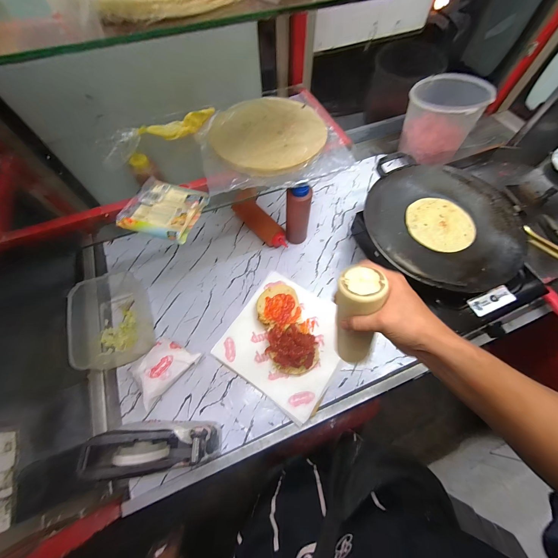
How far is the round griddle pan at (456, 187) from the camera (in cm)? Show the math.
Edge pixels: (364, 227), (522, 227)
Real span ≈ 35.3 cm
Span in the image = 522 − 364 = 158 px
Focal length ≈ 240 px
Distance = focal length × real span / span in the image = 240 × 35.3 / 158 = 53.6 cm
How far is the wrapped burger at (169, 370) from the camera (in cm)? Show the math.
Edge pixels: (201, 354), (146, 411)
Real span ≈ 17.1 cm
Span in the image = √((201 − 146)² + (411 − 354)²) = 79 px
Distance = focal length × real span / span in the image = 240 × 17.1 / 79 = 51.9 cm
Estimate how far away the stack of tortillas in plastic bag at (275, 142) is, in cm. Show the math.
Edge pixels: (204, 173), (350, 140)
Real span ≈ 29.3 cm
Span in the image = √((350 − 204)² + (173 − 140)²) = 150 px
Distance = focal length × real span / span in the image = 240 × 29.3 / 150 = 46.9 cm
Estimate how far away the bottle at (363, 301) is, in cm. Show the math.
Edge pixels: (372, 268), (343, 361)
Real span ≈ 14.1 cm
Span in the image = √((372 − 343)² + (361 − 268)²) = 97 px
Distance = focal length × real span / span in the image = 240 × 14.1 / 97 = 34.9 cm
